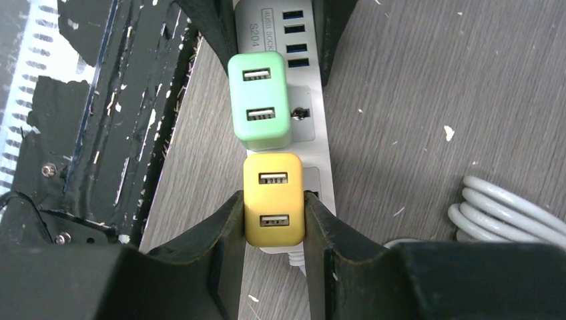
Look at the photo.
> In this image, is pixel (155, 203) over 0.15 metres away from the camera?
yes
> Looking at this photo, what's the depth of pixel (408, 159)? Tell me briefly.
In this image, the depth of pixel (408, 159) is roughly 0.202 metres.
> Is the gap between the camera and pixel (269, 115) smaller than 0.2 metres?
yes
> Which is nearer to us in this shot, pixel (275, 134) or pixel (409, 110)? Tell me briefly.
In the comparison between pixel (275, 134) and pixel (409, 110), the closer to the camera is pixel (275, 134).
> How far is pixel (269, 115) away from pixel (109, 170)? Tell me briefly.
A straight line from pixel (269, 115) to pixel (109, 170) would be 0.161 metres long.
> How far back from the lens is pixel (540, 27)? Tell me briefly.
The camera sees pixel (540, 27) at a depth of 0.193 metres.
